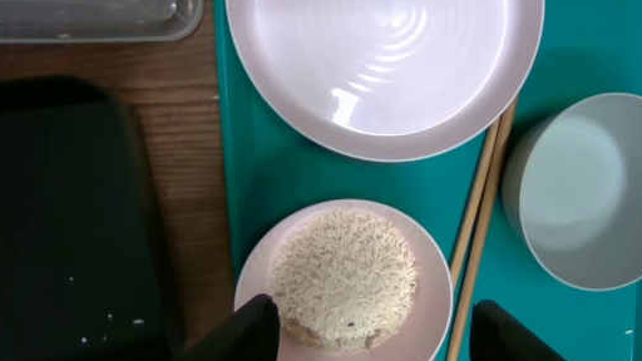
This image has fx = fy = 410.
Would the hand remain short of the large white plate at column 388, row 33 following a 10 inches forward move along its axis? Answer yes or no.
no

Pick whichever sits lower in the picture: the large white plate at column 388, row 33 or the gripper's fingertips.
the gripper's fingertips

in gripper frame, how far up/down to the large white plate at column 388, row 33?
1.5 inches up

